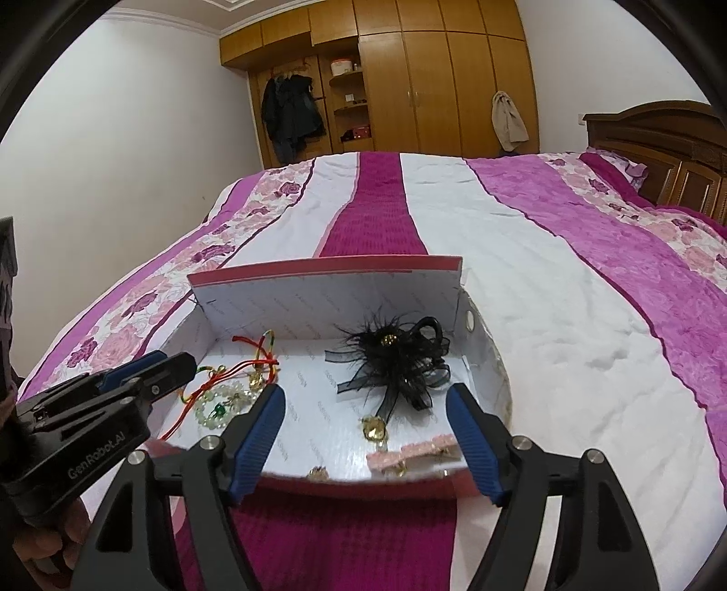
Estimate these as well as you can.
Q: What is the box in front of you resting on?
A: The bed
Q: Say how much deeper the wardrobe at (432, 82) sits than the black bow at (399, 358).
A: 153.1 cm
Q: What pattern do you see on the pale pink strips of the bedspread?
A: The pale pink strips have a floral pattern.
Q: Given the gold pendant at (375, 430) and point (400, 192), return the one closer to the camera.
A: the gold pendant at (375, 430)
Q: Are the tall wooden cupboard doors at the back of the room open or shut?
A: The tall wooden cupboard doors are shut.
Q: How far from the camera would you say point (188, 197) is?
A: 176.3 cm
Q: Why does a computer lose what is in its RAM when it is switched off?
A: Ordinary RAM is volatile, so it needs constant power to hold its data.
